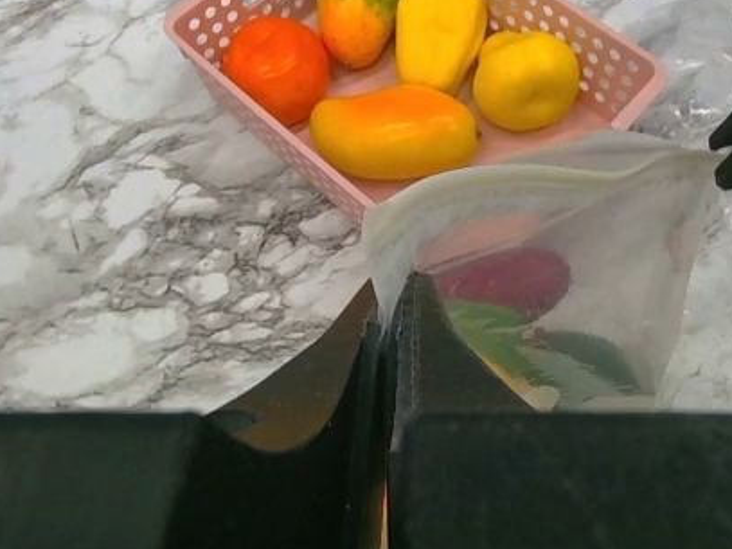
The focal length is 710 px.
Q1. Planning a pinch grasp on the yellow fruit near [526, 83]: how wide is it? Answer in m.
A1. Around 0.074 metres, I'd say.

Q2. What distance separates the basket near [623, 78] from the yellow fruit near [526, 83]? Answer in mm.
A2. Roughly 70 millimetres in a straight line.

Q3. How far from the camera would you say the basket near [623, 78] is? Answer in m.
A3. It's roughly 0.496 metres from the lens.

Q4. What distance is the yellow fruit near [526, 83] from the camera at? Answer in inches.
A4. Its depth is about 19.2 inches.

